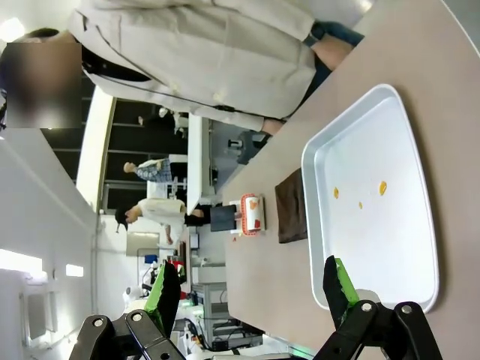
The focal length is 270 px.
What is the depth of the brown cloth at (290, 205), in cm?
69.2
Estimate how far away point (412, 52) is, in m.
0.335
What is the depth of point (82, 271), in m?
3.982
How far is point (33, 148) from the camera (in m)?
2.324
